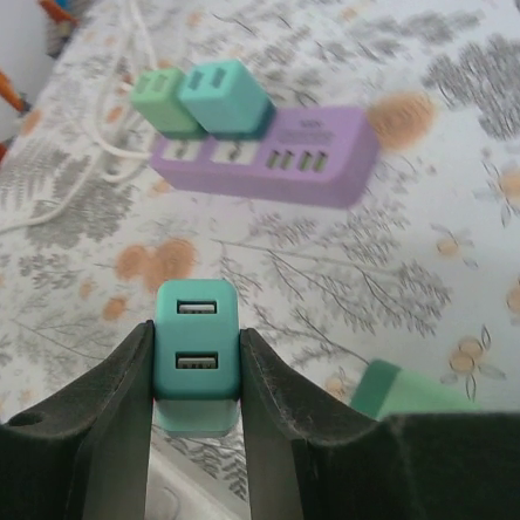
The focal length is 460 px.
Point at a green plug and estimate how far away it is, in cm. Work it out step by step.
Position in the image: (161, 100)
Opposite edges: (151, 71), (173, 136)
Apparent size = sqrt((173 - 151)^2 + (136 - 71)^2) = 69 px
Physical size: about 4.4 cm
Depth = focal length * physical size / apparent size = 460 * 4.4 / 69 = 29.3 cm
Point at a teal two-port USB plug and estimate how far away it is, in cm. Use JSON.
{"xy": [196, 351], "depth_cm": 13.3}
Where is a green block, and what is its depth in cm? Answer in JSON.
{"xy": [401, 392], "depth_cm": 18.6}
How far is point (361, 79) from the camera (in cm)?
29.7
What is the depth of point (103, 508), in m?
0.07
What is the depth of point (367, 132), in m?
0.25
